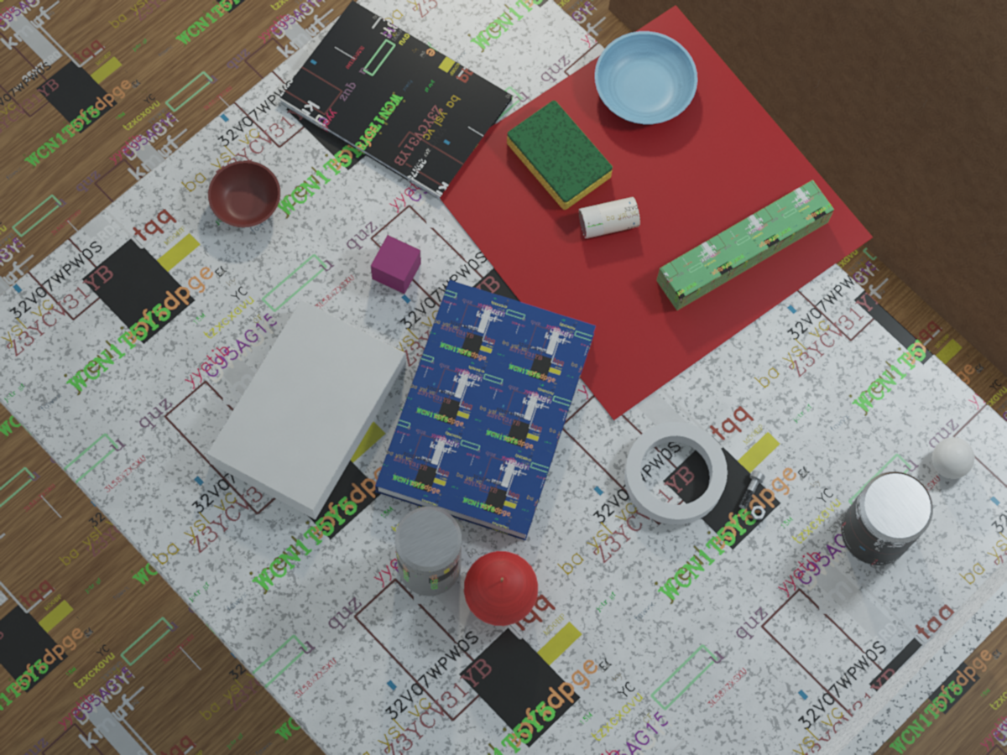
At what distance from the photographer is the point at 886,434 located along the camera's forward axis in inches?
83.14

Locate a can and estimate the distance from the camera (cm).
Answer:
[429,550], 193.4 cm

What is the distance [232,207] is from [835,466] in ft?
2.346

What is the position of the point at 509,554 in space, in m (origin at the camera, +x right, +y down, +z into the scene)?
(0.006, 0.180, 2.004)

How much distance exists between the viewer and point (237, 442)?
2.052 meters

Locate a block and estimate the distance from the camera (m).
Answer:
[395,264], 2.115 m

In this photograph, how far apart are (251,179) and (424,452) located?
375 millimetres

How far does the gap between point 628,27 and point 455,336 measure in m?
1.019

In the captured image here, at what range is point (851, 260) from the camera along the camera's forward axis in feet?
9.380

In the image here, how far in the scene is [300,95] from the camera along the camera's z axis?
2.209 metres

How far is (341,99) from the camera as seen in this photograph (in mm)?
2208

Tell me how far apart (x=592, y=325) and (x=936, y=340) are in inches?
34.80

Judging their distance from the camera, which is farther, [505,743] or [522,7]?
[522,7]

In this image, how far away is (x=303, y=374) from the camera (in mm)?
2077

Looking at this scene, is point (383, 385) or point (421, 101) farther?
point (421, 101)

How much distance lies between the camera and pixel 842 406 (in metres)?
2.120

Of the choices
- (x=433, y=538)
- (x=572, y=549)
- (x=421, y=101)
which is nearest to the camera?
(x=433, y=538)

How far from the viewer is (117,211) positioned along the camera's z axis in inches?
85.42

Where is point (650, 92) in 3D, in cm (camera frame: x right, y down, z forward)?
(16.7, -32.2, 222.6)
